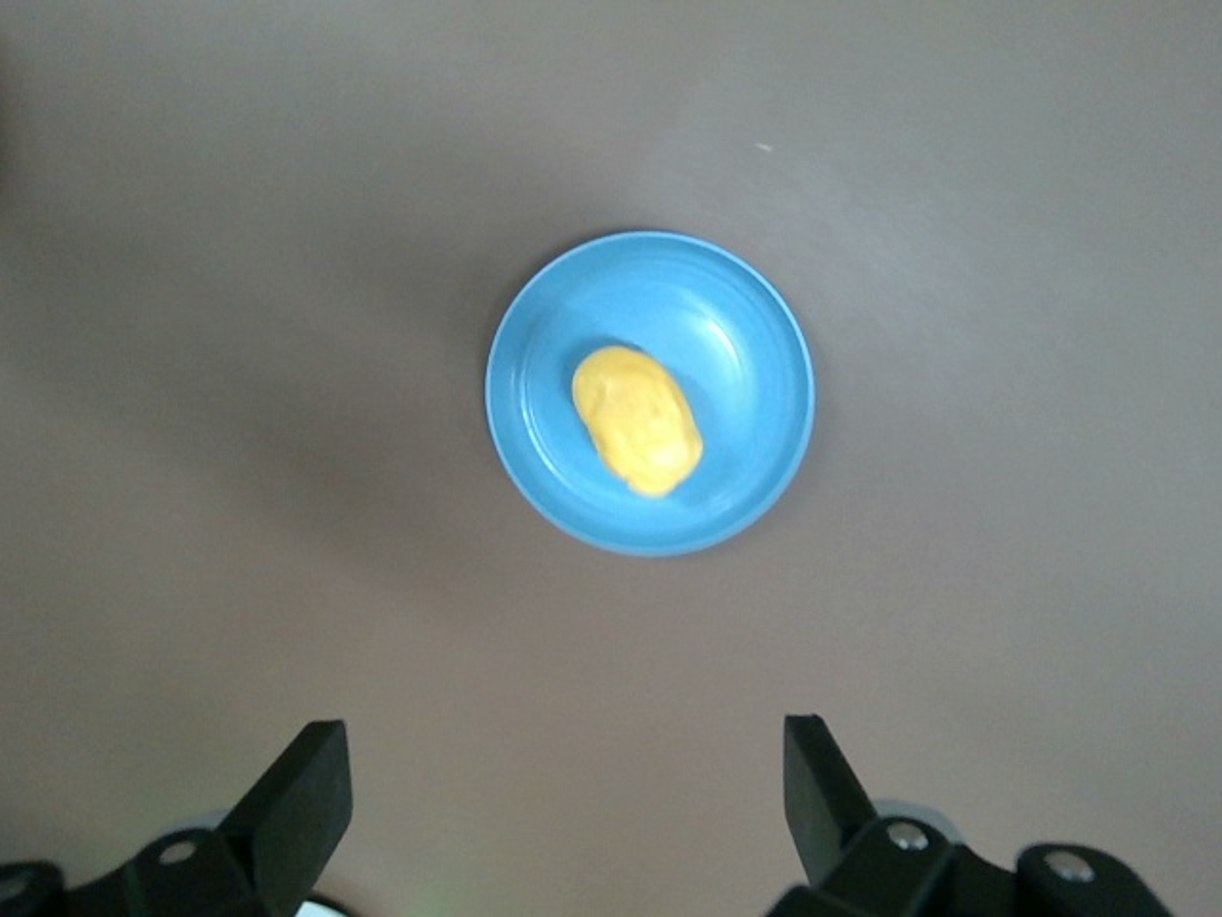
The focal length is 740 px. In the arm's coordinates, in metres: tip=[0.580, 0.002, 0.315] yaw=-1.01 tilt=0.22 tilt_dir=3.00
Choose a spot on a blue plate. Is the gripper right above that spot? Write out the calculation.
Blue plate: at (663, 295)
Going straight down, the gripper lands at: (657, 437)
Offset right in the image ≈ -0.001 m
Offset up in the image ≈ 0.076 m
Image right, in the arm's axes = (cos(yaw), sin(yaw)) = (cos(-1.01), sin(-1.01)) = (0.532, -0.847)
Image up, in the arm's axes = (-sin(yaw), cos(yaw)) = (0.847, 0.532)
Move = offset right × image right + offset up × image up = -0.001 × (0.532, -0.847) + 0.076 × (0.847, 0.532) = (0.064, 0.041) m
Goal = tip + move = (0.580, 0.002) + (0.064, 0.041) = (0.644, 0.043) m
Length of the move = √(0.064² + 0.041²) = 0.076 m
Lined up (within 0.02 m)? 0.076 ≥ 0.02, so no
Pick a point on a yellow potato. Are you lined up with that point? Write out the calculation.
Yellow potato: at (631, 402)
Going straight down, the gripper lands at: (657, 437)
Offset right in the image ≈ -0.015 m
Offset up in the image ≈ 0.020 m
Image right, in the arm's axes = (cos(yaw), sin(yaw)) = (cos(-1.01), sin(-1.01)) = (0.532, -0.847)
Image up, in the arm's axes = (-sin(yaw), cos(yaw)) = (0.847, 0.532)
Move = offset right × image right + offset up × image up = -0.015 × (0.532, -0.847) + 0.020 × (0.847, 0.532) = (0.009, 0.023) m
Goal = tip + move = (0.580, 0.002) + (0.009, 0.023) = (0.589, 0.025) m
Length of the move = √(0.009² + 0.023²) = 0.025 m
Lined up (within 0.02 m)? 0.025 ≥ 0.02, so no
